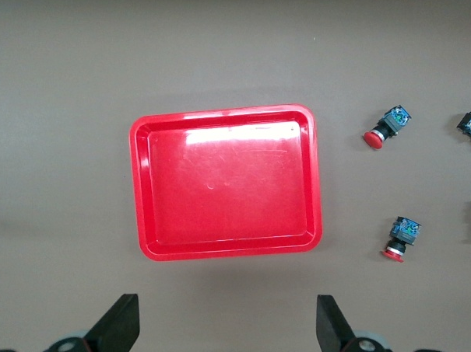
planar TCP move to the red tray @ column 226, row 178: 1 in to the left, then 2 in up
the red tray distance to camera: 22 in
